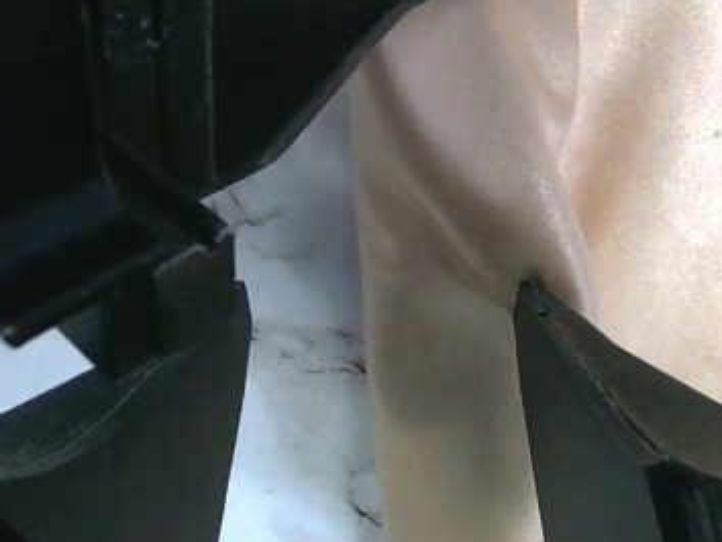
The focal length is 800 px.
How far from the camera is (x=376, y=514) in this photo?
21.0 centimetres

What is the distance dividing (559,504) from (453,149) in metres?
0.063

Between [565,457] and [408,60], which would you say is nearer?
[565,457]

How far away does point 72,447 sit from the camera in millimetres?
81

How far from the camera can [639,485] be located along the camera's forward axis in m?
0.070

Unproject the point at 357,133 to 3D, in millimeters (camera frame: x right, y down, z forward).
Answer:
(-1, -26, 152)

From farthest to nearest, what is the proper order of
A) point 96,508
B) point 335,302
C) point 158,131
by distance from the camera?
point 335,302 → point 96,508 → point 158,131

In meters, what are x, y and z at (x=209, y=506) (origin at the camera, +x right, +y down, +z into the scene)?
(-0.023, 0.035, 0.125)

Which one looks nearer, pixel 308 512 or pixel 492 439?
pixel 492 439

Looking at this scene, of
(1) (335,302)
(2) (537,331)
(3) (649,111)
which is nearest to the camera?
(2) (537,331)

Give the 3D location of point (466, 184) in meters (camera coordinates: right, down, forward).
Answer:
(0.019, -0.016, 0.145)

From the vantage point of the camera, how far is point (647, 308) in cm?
17.7

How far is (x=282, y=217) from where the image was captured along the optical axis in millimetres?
170

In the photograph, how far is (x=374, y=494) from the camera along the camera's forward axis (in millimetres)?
206

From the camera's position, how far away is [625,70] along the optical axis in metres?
0.152

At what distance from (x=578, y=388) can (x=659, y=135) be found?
0.083m

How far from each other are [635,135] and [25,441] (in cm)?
12.5

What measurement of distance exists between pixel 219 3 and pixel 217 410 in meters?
0.068

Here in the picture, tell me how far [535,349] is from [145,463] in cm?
6.2

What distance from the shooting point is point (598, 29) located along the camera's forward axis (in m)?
0.149

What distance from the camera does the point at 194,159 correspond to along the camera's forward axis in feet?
0.222

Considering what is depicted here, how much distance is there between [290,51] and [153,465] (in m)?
0.052
